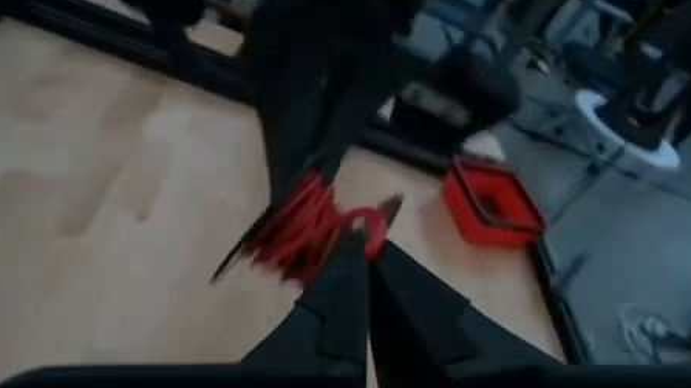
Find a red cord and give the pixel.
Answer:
(314, 223)

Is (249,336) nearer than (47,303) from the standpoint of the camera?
No

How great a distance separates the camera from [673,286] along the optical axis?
2594 mm

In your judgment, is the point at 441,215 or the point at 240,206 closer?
the point at 240,206

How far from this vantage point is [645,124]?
1.754 meters

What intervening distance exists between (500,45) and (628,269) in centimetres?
138.3

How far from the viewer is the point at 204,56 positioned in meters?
0.657

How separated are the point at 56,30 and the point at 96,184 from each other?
0.259m

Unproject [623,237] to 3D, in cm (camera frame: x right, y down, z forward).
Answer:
(149.3, 23.1, 277.8)

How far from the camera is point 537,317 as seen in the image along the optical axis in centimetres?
60.9

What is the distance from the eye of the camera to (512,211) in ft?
2.284

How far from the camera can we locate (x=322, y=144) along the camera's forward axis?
20.2cm

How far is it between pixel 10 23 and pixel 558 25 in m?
4.619

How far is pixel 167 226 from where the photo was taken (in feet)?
1.524

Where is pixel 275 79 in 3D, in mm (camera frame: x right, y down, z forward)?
(-30, -48, 210)

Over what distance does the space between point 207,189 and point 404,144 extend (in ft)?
1.039

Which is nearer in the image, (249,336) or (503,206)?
(249,336)

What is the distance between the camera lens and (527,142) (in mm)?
3078
